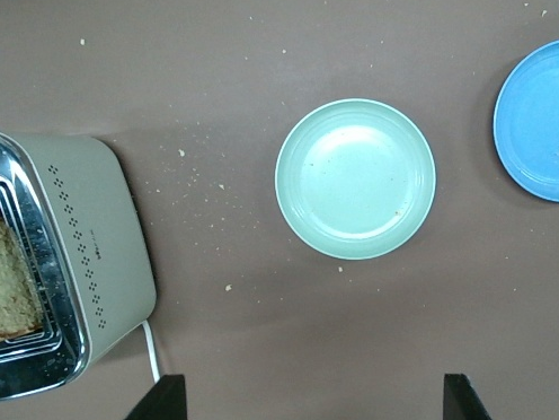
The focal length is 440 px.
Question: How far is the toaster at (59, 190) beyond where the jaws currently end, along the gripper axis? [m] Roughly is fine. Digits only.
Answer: 0.25

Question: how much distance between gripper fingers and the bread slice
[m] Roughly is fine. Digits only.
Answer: 0.36

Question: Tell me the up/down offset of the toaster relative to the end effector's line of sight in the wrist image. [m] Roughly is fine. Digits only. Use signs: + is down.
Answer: -0.07

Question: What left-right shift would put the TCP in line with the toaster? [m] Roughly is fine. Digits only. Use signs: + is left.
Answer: 0.26

